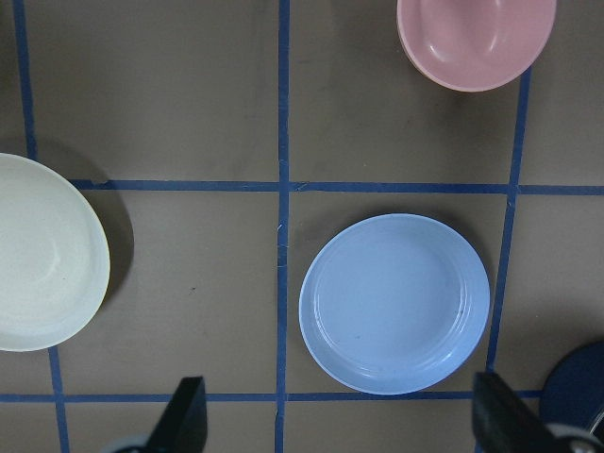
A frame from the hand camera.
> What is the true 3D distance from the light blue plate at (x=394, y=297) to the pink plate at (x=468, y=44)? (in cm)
26.3 cm
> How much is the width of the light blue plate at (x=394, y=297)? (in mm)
199 mm
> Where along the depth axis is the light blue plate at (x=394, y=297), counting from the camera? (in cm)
47.6 cm
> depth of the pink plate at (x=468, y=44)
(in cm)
41.4 cm
